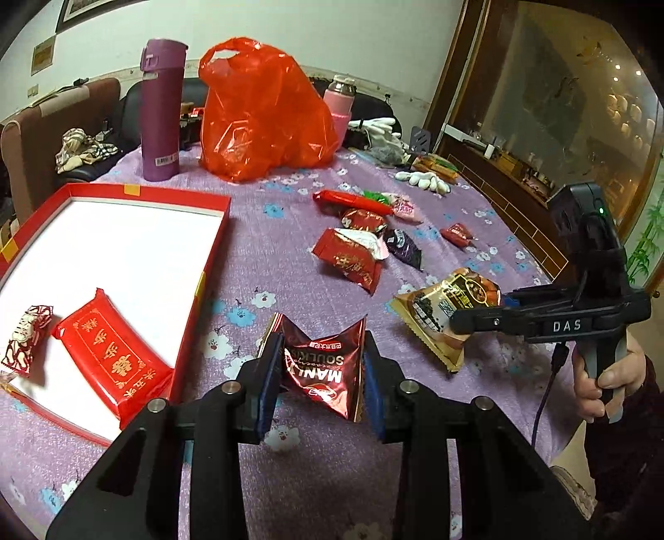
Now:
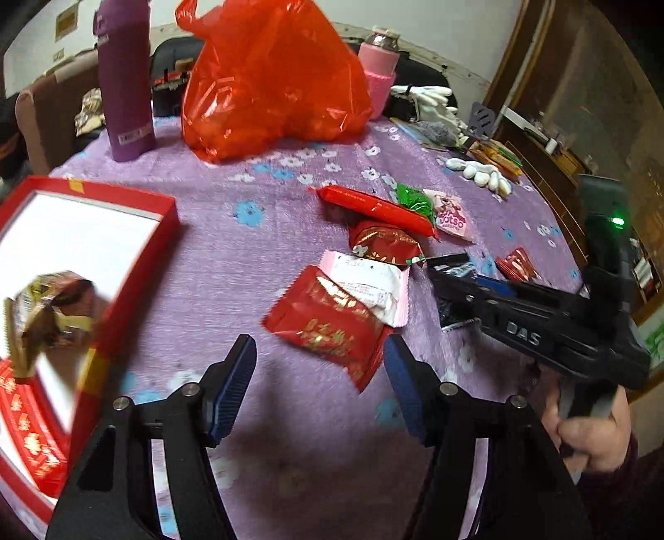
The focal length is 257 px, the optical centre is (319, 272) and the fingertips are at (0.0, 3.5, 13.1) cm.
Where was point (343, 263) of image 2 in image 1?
[343, 231]
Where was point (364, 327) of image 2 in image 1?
[366, 255]
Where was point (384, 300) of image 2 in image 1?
[373, 245]
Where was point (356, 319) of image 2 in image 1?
[361, 252]
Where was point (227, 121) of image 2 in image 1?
[246, 152]
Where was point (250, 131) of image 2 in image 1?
[261, 160]
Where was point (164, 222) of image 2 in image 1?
[225, 214]
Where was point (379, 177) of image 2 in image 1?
[350, 187]
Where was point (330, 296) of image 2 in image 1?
[344, 242]
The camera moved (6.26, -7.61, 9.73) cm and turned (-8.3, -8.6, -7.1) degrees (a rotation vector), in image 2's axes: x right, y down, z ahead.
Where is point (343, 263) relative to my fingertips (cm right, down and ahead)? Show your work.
Same point in image 1: (343, 231)
Lens distortion: small
With the camera's turn undone = (343, 231) rotated by (8.3, 8.6, 7.1) degrees = (392, 196)
Shift in y = 196 - 263 = -67 px
Pixels from centre = 196 - 272 = -76 px
Depth = (focal length · move down - pixels from centre · move ahead) / shift = (257 · (-7.61) - (-76) · 9.73) / (-67) = (-1955.77 - (-739.48)) / (-67) = -1216.29 / (-67) = 18.2 cm
Right of the camera = (x - centre x) · depth / focal length = (343 - 319) · 18.2 / 257 = 1.7 cm
Down from the camera = (y - centre y) · depth / focal length = (263 - 272) · 18.2 / 257 = -0.6 cm
From the fingertips = (right, down, depth) - fingertips = (1.7, -0.6, 18.2) - (0.0, 3.5, 13.1) = (1.7, -4.1, 5.1) cm
Would the fingertips close on that exact spot? no
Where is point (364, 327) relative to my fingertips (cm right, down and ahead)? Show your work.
Same point in image 1: (366, 255)
Lens distortion: small
With the camera's turn undone = (366, 255) rotated by (8.3, 8.6, 7.1) degrees = (413, 224)
Shift in y = 224 - 327 = -103 px
Pixels from centre = 224 - 272 = -48 px
Depth = (focal length · move down - pixels from centre · move ahead) / shift = (257 · (-7.61) - (-48) · 9.73) / (-103) = (-1955.77 - (-467.04)) / (-103) = -1488.73 / (-103) = 14.5 cm
Right of the camera = (x - centre x) · depth / focal length = (364 - 319) · 14.5 / 257 = 2.5 cm
Down from the camera = (y - centre y) · depth / focal length = (327 - 272) · 14.5 / 257 = 3.1 cm
From the fingertips = (right, down, depth) - fingertips = (2.5, 3.1, 14.5) - (0.0, 3.5, 13.1) = (2.5, -0.4, 1.4) cm
Would the fingertips close on that exact spot? maybe
